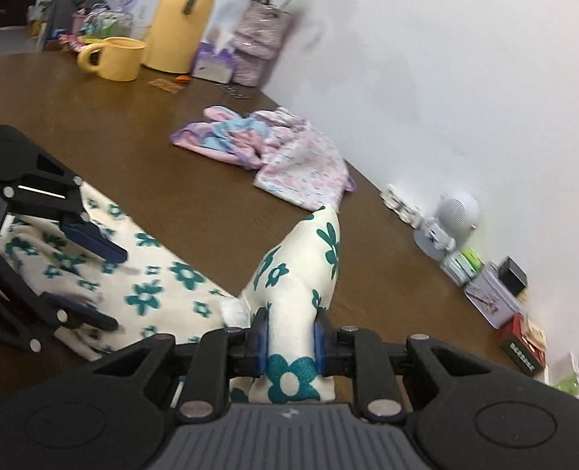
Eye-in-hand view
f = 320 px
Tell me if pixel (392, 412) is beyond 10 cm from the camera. Nope.
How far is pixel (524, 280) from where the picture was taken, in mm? ~469 mm.
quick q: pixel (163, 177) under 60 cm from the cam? Yep.
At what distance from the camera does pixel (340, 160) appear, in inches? ~21.9 in.
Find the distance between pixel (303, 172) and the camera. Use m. ~0.506 m.
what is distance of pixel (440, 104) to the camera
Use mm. ~567 mm.
